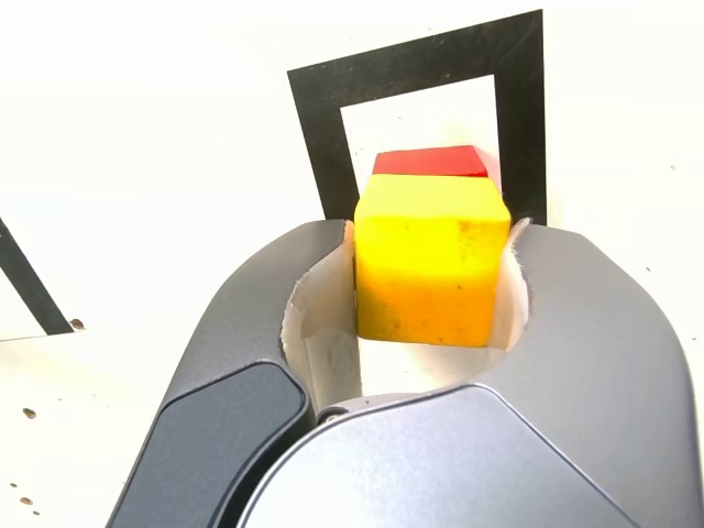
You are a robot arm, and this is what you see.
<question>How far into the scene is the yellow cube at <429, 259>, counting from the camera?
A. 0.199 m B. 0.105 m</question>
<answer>B</answer>
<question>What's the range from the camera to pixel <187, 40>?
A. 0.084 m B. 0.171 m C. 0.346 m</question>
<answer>B</answer>
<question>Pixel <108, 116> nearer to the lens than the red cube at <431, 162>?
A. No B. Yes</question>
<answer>A</answer>
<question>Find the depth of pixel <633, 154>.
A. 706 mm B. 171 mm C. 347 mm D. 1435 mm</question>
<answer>B</answer>
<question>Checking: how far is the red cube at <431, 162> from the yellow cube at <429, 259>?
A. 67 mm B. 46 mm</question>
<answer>A</answer>
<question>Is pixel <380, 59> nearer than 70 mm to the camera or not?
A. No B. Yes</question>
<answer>A</answer>
